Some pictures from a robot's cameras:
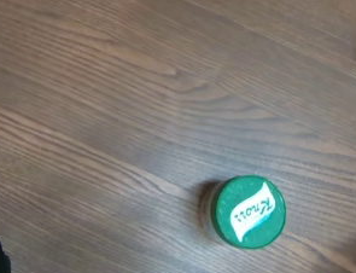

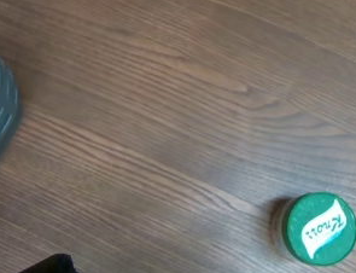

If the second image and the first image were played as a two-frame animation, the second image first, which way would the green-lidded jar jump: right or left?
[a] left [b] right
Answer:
[a] left
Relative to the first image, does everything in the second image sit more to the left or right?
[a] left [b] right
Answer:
[b] right
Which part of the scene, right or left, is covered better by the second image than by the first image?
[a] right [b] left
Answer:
[b] left
